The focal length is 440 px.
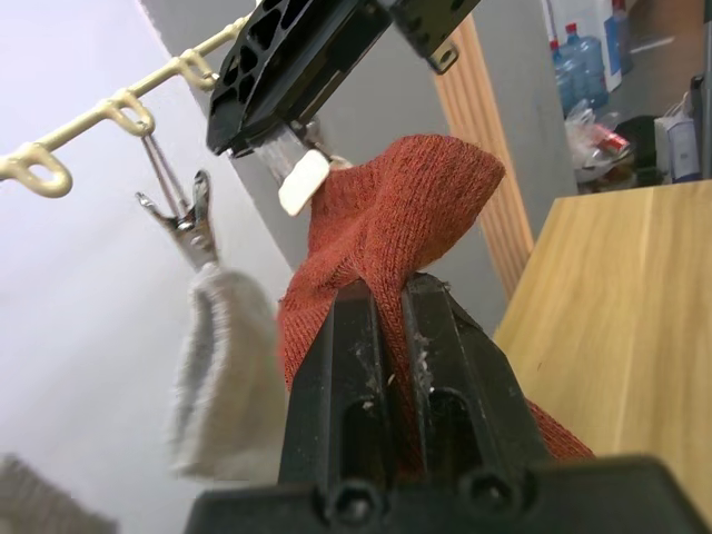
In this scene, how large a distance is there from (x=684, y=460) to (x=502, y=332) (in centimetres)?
14.6

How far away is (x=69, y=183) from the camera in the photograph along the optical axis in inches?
5.48

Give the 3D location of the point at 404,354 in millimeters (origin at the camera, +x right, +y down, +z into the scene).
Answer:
(9, 16, 82)

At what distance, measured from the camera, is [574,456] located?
0.261ft

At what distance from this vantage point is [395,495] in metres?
0.054

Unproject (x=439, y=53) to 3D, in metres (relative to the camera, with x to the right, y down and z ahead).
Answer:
(0.026, -0.067, 0.138)

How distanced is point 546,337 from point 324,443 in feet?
1.043

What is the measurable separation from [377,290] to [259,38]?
89 mm

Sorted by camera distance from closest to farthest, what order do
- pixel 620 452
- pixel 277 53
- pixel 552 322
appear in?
pixel 277 53
pixel 620 452
pixel 552 322

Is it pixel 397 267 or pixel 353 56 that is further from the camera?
pixel 353 56

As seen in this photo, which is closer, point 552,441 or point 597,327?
point 552,441

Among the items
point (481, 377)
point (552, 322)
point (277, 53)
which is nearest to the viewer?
point (481, 377)

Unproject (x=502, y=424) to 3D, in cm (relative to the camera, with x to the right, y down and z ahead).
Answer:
(2.1, 2.2, 6.3)

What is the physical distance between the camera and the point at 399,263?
0.312ft

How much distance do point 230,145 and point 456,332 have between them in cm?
10.5

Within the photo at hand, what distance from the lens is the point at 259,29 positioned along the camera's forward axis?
13.0 centimetres

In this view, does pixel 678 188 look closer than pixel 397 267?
No

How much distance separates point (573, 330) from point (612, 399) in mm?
66

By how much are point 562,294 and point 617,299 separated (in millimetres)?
42

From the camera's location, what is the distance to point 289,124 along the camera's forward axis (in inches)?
5.47

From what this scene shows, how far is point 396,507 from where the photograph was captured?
53 millimetres

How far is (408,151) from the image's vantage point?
105 millimetres

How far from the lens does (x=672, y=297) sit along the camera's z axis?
1.069 ft
